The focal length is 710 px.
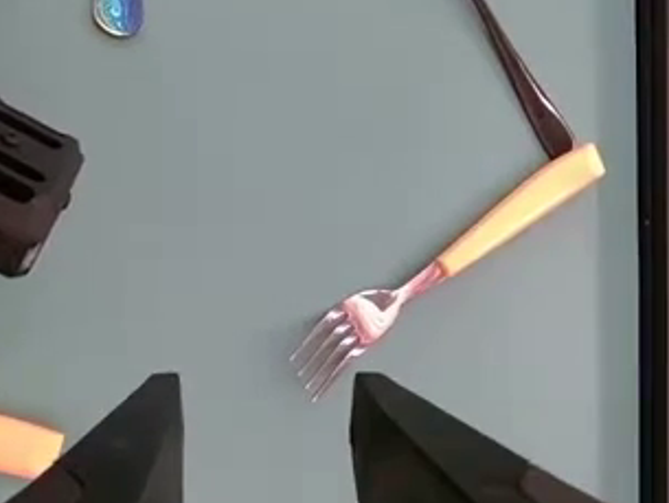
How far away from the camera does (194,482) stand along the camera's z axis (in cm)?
27.7

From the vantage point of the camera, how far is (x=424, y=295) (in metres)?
0.343

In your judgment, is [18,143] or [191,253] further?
[191,253]

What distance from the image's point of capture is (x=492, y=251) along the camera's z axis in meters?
0.365

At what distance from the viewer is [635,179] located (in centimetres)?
41.9

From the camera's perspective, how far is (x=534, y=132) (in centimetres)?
38.5

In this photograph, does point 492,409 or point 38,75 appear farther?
point 492,409

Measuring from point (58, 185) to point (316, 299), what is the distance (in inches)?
6.13

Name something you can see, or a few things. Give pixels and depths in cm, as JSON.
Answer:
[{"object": "slim dark fork", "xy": [494, 29], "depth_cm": 37.2}]

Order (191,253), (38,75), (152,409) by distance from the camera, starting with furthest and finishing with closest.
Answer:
(191,253), (38,75), (152,409)

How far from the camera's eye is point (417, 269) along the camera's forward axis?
34.2cm

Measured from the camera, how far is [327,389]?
31.2 centimetres

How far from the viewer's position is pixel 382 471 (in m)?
0.093

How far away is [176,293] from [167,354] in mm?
25

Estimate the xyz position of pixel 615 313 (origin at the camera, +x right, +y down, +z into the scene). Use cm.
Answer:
(14.4, 3.3, 40.6)

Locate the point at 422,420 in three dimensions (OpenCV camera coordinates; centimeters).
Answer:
(1.0, 2.1, 9.0)

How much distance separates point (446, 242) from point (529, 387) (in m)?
0.086

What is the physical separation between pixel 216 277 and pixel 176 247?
2.1 cm
